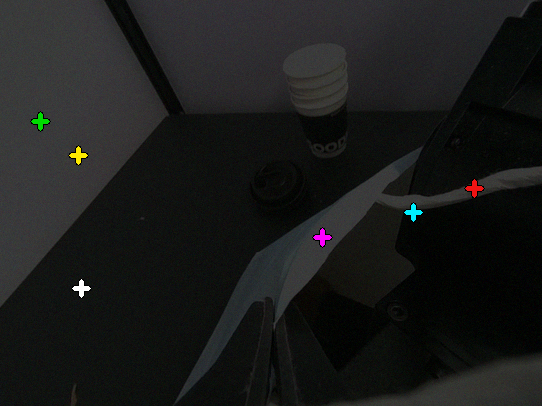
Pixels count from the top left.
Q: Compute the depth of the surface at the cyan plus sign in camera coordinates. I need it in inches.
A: around 4.7 inches
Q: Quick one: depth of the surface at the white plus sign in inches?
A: around 20.3 inches
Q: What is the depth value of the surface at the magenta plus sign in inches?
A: around 4.1 inches
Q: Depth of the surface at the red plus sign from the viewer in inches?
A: around 3.6 inches
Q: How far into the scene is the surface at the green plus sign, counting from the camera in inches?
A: around 22.8 inches
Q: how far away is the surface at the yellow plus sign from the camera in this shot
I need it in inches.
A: around 25.6 inches
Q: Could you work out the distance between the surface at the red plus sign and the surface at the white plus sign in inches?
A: around 22.4 inches
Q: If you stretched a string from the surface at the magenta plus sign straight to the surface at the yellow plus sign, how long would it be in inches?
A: around 26.9 inches
